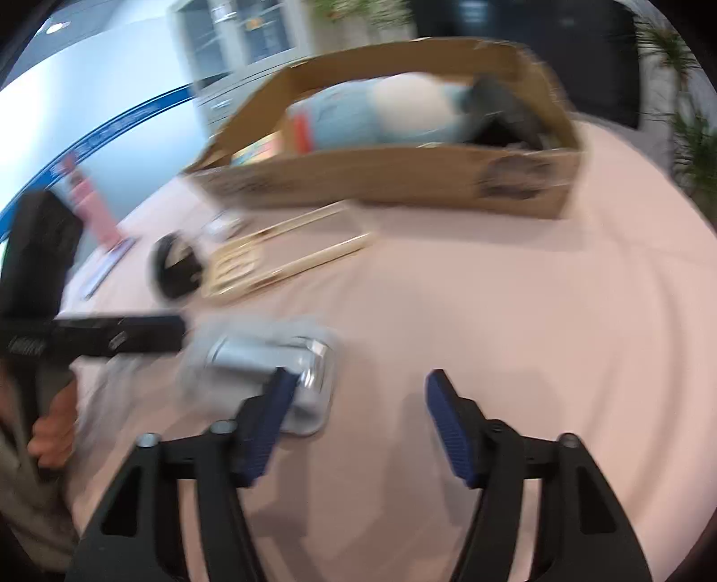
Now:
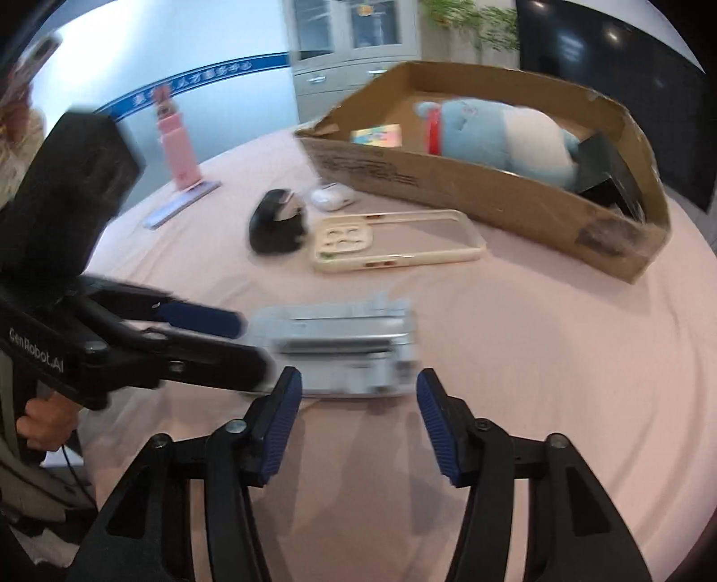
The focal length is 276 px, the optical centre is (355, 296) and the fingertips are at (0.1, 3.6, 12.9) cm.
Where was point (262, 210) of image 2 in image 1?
[156, 261]
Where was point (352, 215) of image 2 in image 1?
[242, 238]
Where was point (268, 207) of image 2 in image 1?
[160, 257]
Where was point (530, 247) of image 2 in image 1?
[432, 215]
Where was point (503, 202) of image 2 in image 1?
[386, 178]
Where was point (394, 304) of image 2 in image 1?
[287, 318]
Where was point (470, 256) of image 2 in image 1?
[358, 245]
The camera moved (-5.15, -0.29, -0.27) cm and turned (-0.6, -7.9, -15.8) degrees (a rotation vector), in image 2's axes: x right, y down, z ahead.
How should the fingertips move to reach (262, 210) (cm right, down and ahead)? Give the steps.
In image 1: (156, 261)
Lens distortion: too large to triangulate
Estimated depth ≈ 21.9 cm
Right of the camera ≈ -8.0 cm
Down from the camera ≈ -7.3 cm
Offset = (right, down, depth) − fingertips = (-8.0, -7.3, 21.9) − (0.1, 3.6, 12.9) = (-8.1, -10.9, 9.0) cm
Would closing now pinch that exact spot? no
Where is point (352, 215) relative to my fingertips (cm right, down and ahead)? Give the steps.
In image 1: (242, 238)
Lens distortion: too large to triangulate
Estimated depth ≈ 26.8 cm
Right of the camera ≈ -0.3 cm
Down from the camera ≈ -8.1 cm
Offset = (right, down, depth) − fingertips = (-0.3, -8.1, 26.8) − (0.1, 3.6, 12.9) = (-0.4, -11.7, 13.9) cm
Would closing now pinch that exact spot? no
